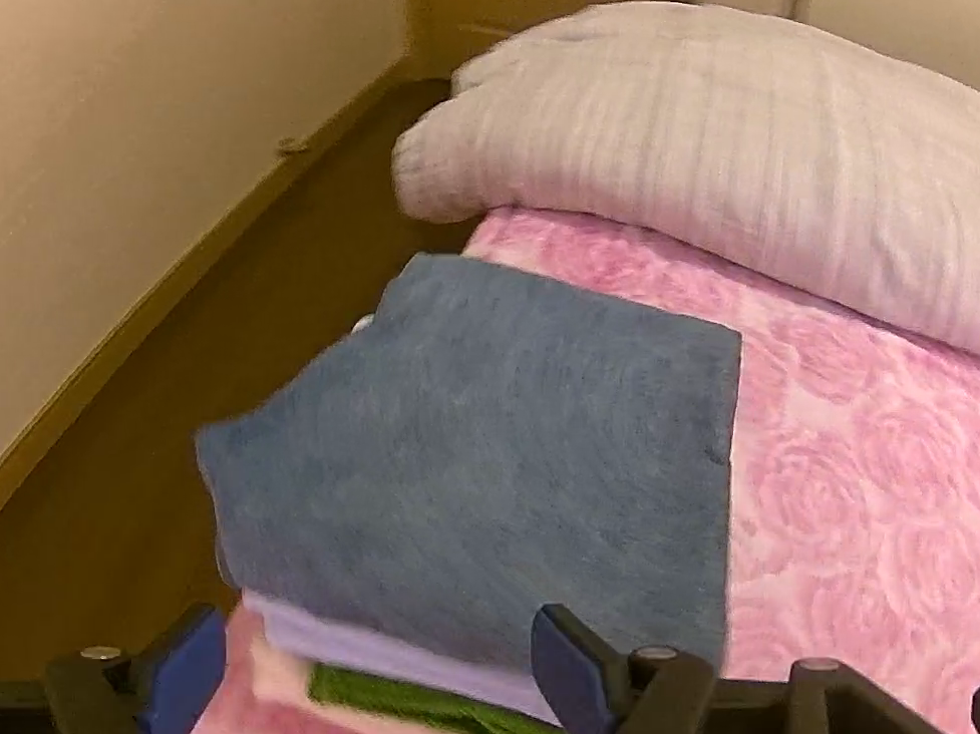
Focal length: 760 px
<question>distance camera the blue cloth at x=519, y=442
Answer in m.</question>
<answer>0.395</answer>
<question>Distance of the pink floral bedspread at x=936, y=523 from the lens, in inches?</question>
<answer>21.1</answer>
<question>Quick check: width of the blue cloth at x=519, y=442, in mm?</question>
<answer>273</answer>
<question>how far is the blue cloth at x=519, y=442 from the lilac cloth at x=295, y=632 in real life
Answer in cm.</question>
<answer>15.7</answer>
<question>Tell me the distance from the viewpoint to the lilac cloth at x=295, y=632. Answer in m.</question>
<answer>0.400</answer>
